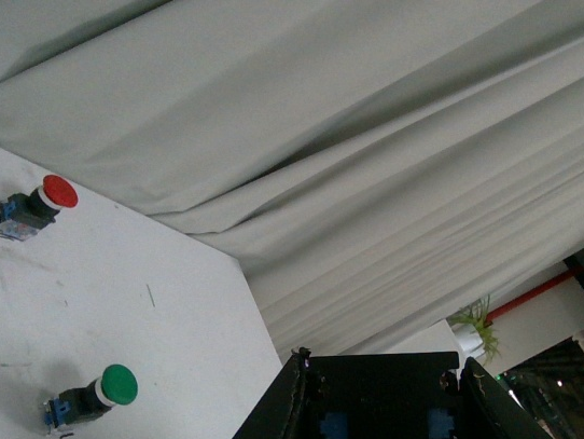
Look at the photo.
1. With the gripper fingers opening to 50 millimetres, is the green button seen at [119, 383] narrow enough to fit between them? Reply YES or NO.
YES
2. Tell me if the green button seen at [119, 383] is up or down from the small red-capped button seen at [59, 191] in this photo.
down
